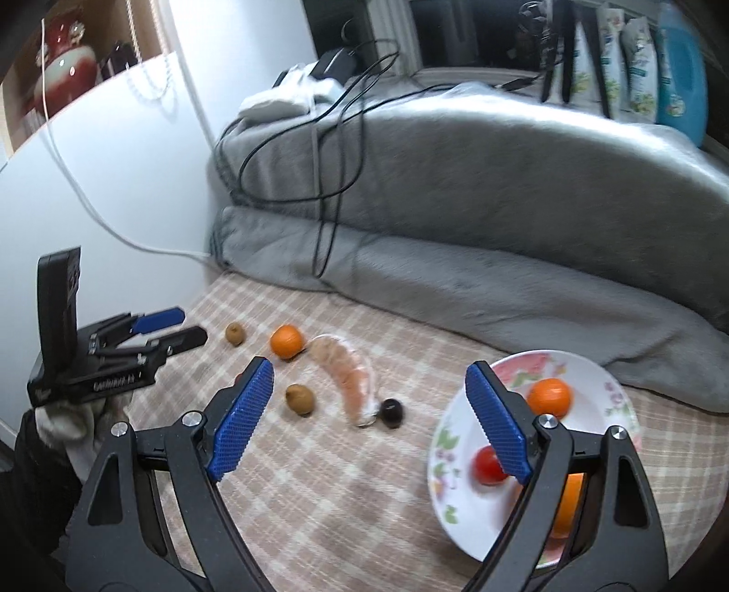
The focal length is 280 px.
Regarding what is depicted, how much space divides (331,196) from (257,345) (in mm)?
197

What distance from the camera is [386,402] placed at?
0.223 metres

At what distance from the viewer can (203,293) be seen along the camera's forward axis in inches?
16.53

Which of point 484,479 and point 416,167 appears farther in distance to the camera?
point 416,167

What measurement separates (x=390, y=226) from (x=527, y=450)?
0.271 meters

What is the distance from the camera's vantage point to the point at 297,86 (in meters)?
0.287

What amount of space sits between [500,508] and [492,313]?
0.170 meters

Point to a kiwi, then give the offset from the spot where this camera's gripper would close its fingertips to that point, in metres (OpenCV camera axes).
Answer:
(299, 400), offset (-0.061, 0.065, 0.105)

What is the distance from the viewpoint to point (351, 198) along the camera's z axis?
305 mm

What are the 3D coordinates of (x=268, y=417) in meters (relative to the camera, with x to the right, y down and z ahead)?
(-0.098, 0.131, 0.250)

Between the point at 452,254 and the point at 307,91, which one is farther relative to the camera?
the point at 307,91

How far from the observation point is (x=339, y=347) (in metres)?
0.267

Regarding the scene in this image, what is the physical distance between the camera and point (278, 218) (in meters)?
0.384

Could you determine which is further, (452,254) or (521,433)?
(452,254)

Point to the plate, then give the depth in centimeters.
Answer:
(449, 451), 17.3 centimeters

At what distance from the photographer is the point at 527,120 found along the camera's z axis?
0.156 m

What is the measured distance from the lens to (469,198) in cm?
22.7

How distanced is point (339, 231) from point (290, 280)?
0.322ft

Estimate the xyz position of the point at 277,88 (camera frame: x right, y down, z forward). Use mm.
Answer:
(-118, -268, 294)
